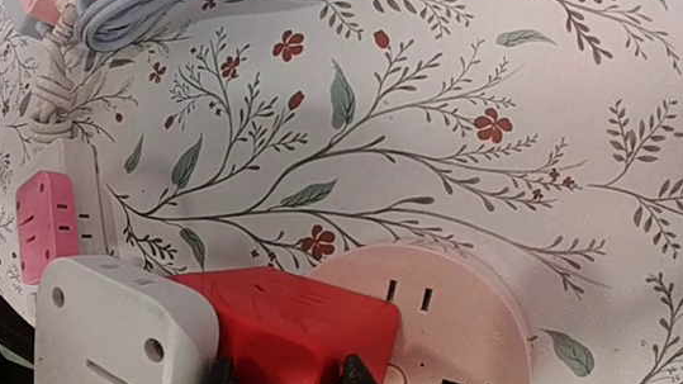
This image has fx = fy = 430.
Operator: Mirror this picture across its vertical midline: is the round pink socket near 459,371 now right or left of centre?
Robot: Left
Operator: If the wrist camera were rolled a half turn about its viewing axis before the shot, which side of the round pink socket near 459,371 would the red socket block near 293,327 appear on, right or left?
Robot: Right
